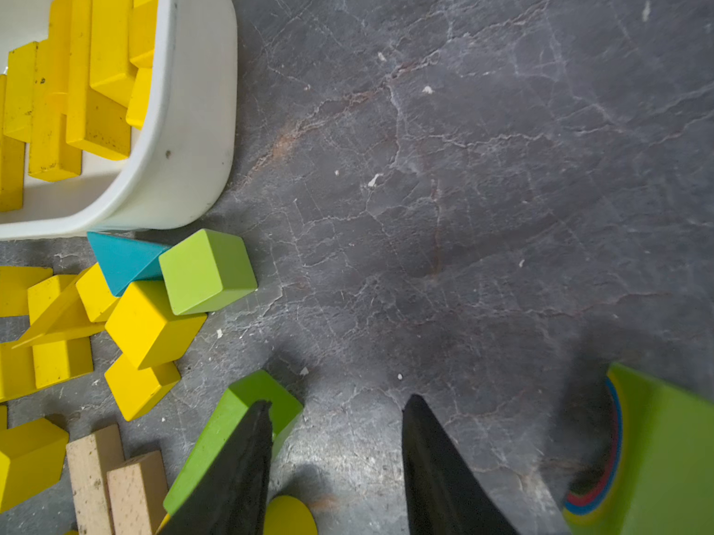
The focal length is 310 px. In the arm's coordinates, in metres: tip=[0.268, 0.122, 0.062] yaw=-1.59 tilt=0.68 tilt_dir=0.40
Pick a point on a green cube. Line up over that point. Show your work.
Green cube: pixel (205, 266)
Where the gripper would land: (370, 380)
Error right in the image ~ -0.070 m
Error up in the image ~ 0.049 m
Image right, in the arm's axes = (cos(yaw), sin(yaw)) = (cos(-1.59), sin(-1.59)) = (-0.019, -1.000)
Image up, in the arm's axes = (-sin(yaw), cos(yaw)) = (1.000, -0.019)
Move = error right * image right + error up * image up = -0.070 * (-0.019, -1.000) + 0.049 * (1.000, -0.019) = (0.050, 0.069) m
Goal = tip + move = (0.268, 0.122) + (0.050, 0.069) = (0.318, 0.191) m
Distance to move = sqrt(0.050**2 + 0.069**2) = 0.085 m
Already lined up (within 0.02 m)? 0.085 >= 0.02, so no
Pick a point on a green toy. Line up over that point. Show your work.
Green toy: pixel (692, 462)
Where the gripper would land: (370, 380)
Error right in the image ~ 0.097 m
Error up in the image ~ -0.006 m
Image right, in the arm's axes = (cos(yaw), sin(yaw)) = (cos(-1.59), sin(-1.59)) = (-0.019, -1.000)
Image up, in the arm's axes = (-sin(yaw), cos(yaw)) = (1.000, -0.019)
Move = error right * image right + error up * image up = 0.097 * (-0.019, -1.000) + (-0.006) * (1.000, -0.019) = (-0.008, -0.097) m
Goal = tip + move = (0.268, 0.122) + (-0.008, -0.097) = (0.260, 0.025) m
Distance to move = sqrt((-0.008)**2 + (-0.097)**2) = 0.097 m
Already lined up (within 0.02 m)? 0.097 >= 0.02, so no
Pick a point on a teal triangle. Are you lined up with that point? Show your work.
Teal triangle: pixel (128, 257)
Where the gripper would land: (370, 380)
Error right in the image ~ -0.118 m
Error up in the image ~ 0.054 m
Image right, in the arm's axes = (cos(yaw), sin(yaw)) = (cos(-1.59), sin(-1.59)) = (-0.019, -1.000)
Image up, in the arm's axes = (-sin(yaw), cos(yaw)) = (1.000, -0.019)
Move = error right * image right + error up * image up = -0.118 * (-0.019, -1.000) + 0.054 * (1.000, -0.019) = (0.056, 0.117) m
Goal = tip + move = (0.268, 0.122) + (0.056, 0.117) = (0.324, 0.239) m
Distance to move = sqrt(0.056**2 + 0.117**2) = 0.130 m
Lined up (within 0.02 m)? 0.130 >= 0.02, so no
